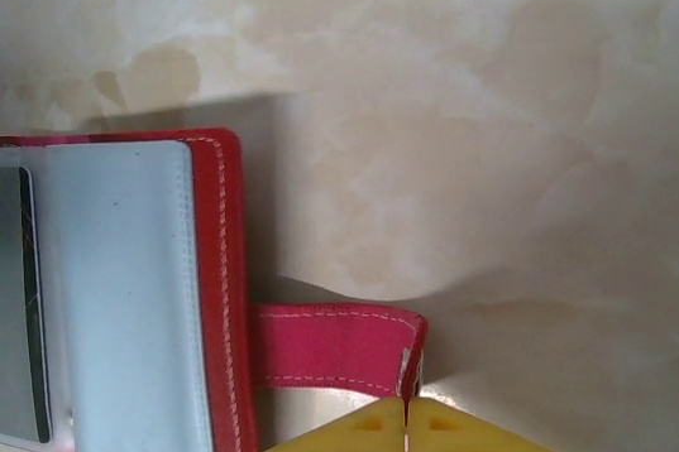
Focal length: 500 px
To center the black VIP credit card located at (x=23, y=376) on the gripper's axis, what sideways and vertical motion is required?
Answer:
left: 0.114 metres; down: 0.029 metres
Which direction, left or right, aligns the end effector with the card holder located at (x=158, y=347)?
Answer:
left
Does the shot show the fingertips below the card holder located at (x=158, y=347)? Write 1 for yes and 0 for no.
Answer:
1
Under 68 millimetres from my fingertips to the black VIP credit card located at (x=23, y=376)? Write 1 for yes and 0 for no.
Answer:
0
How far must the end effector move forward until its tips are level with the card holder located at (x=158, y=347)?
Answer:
0.027 metres
